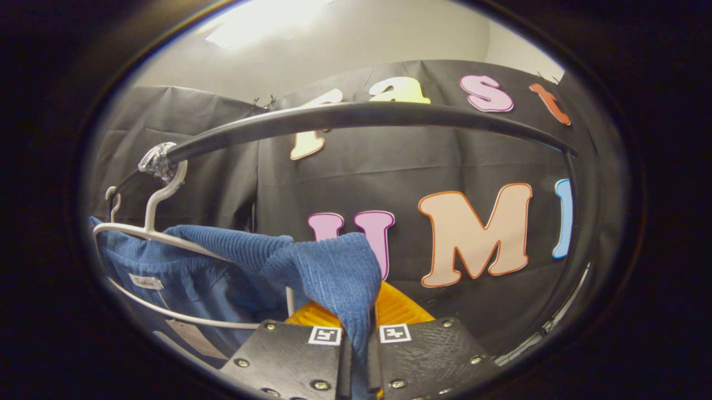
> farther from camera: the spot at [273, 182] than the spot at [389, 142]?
Yes.
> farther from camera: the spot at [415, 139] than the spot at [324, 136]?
No.
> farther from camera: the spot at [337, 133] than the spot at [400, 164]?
Yes.
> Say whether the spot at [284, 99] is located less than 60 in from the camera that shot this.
Yes.
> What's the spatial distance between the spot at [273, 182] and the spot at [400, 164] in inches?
About 21 in.
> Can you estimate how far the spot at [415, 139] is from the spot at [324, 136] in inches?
It's about 13 in.
